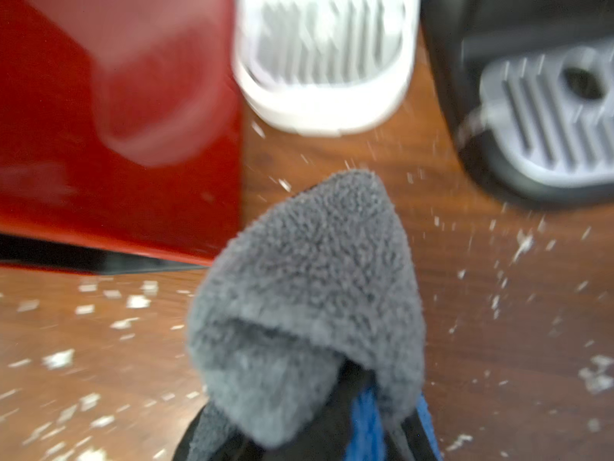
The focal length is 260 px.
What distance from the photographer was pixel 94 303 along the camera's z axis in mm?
176

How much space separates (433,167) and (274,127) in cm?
11.0

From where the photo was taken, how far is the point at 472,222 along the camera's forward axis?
0.507 ft

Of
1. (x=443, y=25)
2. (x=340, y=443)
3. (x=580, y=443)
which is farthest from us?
(x=443, y=25)

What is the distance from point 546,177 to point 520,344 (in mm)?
83

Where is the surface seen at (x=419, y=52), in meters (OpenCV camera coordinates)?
(0.080, -0.118, 0.185)

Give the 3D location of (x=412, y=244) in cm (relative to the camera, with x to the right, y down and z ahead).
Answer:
(6.4, 0.8, 15.6)

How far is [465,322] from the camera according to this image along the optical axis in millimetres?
143

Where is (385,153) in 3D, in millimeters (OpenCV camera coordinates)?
(52, -48, 172)

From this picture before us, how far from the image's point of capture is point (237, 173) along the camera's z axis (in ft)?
0.58

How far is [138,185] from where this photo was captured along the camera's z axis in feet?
0.33

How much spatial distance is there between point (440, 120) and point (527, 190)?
0.07 m

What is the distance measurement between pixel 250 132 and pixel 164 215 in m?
0.10

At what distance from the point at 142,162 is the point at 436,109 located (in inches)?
6.92

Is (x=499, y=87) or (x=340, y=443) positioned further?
(x=499, y=87)

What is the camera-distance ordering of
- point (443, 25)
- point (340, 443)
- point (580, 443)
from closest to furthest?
point (340, 443)
point (580, 443)
point (443, 25)

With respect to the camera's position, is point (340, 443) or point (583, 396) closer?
point (340, 443)

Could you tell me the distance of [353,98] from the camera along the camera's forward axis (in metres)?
0.16

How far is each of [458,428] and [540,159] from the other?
136 millimetres

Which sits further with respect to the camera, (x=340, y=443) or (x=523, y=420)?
(x=523, y=420)

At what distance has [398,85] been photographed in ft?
0.53

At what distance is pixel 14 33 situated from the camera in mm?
70

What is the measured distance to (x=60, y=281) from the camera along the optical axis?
18.4 cm
